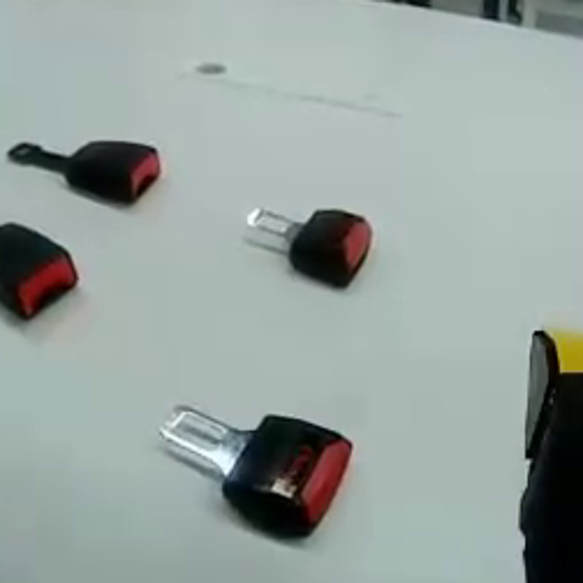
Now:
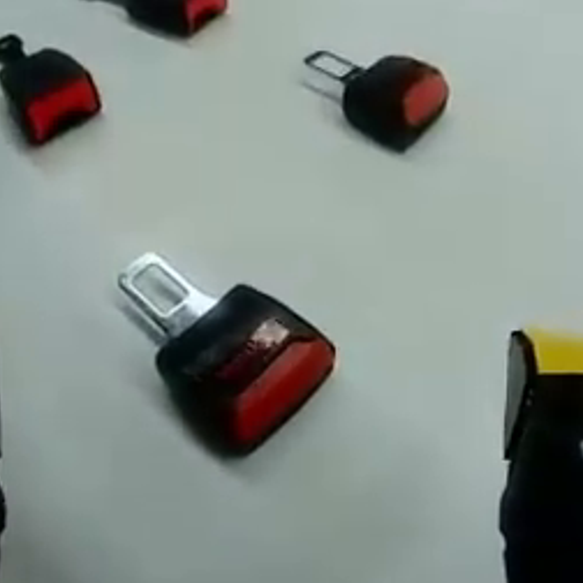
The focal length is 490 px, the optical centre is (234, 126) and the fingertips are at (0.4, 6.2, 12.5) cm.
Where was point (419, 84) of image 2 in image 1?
[351, 232]
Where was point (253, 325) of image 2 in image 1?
[292, 441]
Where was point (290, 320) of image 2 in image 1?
[317, 431]
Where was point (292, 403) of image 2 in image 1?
[333, 491]
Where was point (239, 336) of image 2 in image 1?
[285, 451]
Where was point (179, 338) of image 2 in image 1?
[233, 466]
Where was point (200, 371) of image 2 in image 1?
[268, 484]
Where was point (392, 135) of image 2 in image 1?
[336, 276]
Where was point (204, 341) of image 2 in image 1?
[257, 462]
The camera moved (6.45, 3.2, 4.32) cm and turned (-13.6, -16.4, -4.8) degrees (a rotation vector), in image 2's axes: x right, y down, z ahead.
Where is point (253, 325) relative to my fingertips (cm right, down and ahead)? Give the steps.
Same point in image 1: (292, 441)
Lens distortion: large, but it mostly cancels out here
With the camera's turn undone = (292, 441) rotated by (13.6, 16.4, 4.8) degrees = (406, 319)
Shift in x = 406 - 253 = 153 px
Pixels from centre = 406 - 234 = 172 px
Depth = (focal length * move right - pixels from centre * move ahead) / shift = (490 * 6.45 - 172 * 4.32) / 153 = (3160.5 - 743.04) / 153 = 2417.46 / 153 = 15.8 cm
Right of the camera: about 0.7 cm
Down from the camera: about 6.8 cm
From the fingertips = (right, down, depth) - fingertips = (0.7, 6.8, 15.8) - (0.4, 6.2, 12.5) = (0.3, 0.6, 3.3) cm
Would closing now pinch that exact spot? no
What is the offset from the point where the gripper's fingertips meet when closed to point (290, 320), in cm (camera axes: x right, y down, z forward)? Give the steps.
Same point in image 1: (317, 431)
Lens distortion: large, but it mostly cancels out here
With the camera's turn undone = (317, 431) rotated by (13.6, 16.4, 4.8) degrees = (433, 316)
Shift in x = 433 - 290 = 143 px
Pixels from centre = 433 - 234 = 199 px
Depth = (focal length * move right - pixels from centre * move ahead) / shift = (490 * 6.45 - 199 * 4.32) / 143 = (3160.5 - 859.68) / 143 = 2300.82 / 143 = 16.1 cm
Right of the camera: about 2.0 cm
Down from the camera: about 6.8 cm
From the fingertips = (right, down, depth) - fingertips = (2.0, 6.8, 16.1) - (0.4, 6.2, 12.5) = (1.6, 0.6, 3.6) cm
Would closing now pinch that exact spot? no
